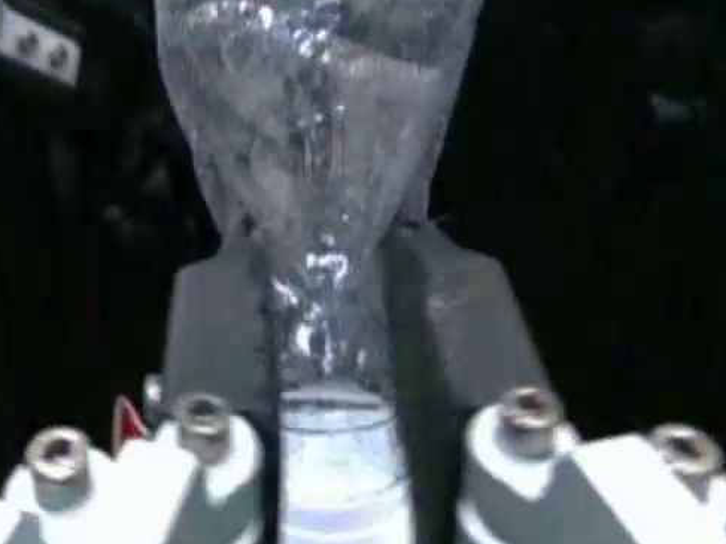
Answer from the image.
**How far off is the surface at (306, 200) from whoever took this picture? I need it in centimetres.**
11.7

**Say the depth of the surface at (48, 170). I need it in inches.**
8.9

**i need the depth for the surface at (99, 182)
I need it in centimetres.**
24.3

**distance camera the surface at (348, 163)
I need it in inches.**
4.6

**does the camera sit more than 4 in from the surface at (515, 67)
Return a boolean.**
True

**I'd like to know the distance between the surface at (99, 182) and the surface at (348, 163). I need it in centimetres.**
15.5

